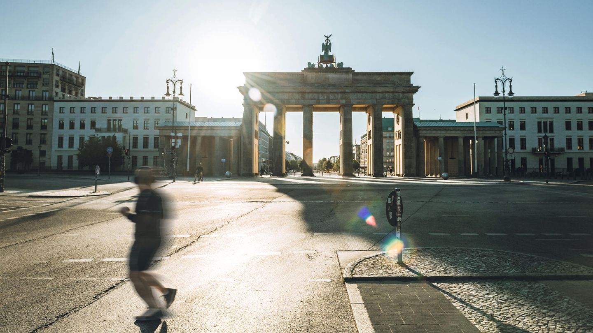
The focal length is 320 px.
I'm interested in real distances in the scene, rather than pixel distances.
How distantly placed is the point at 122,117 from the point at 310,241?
76048mm

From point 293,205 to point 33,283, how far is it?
10.7 metres

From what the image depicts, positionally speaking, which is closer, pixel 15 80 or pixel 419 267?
pixel 419 267

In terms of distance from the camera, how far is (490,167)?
59781 millimetres

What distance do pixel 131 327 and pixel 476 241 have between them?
24.6 ft

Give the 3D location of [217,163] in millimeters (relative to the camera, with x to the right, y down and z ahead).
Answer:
(-14772, -656, 59844)

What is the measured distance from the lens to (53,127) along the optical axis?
2874 inches

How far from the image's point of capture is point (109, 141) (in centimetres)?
6612

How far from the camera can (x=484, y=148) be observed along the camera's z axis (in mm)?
61094

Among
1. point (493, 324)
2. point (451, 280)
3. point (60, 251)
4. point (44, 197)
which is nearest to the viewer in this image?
point (493, 324)

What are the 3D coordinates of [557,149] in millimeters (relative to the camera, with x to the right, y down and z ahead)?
(53978, -3616, 66000)

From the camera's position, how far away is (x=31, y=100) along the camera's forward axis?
72.9 metres

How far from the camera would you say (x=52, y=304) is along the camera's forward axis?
416 cm

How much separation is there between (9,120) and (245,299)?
94.9m

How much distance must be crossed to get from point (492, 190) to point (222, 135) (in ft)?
146

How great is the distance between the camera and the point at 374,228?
959 cm

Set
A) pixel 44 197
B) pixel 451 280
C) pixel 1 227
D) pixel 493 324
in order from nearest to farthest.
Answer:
pixel 493 324
pixel 451 280
pixel 1 227
pixel 44 197

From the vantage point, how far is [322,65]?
5847 centimetres

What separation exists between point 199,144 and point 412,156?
37.1 metres

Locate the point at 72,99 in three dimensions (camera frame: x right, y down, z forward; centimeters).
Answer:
(-5110, -1525, 7281)

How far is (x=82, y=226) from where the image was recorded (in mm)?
9680

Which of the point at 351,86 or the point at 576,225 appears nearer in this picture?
the point at 576,225

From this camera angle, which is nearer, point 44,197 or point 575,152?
point 44,197
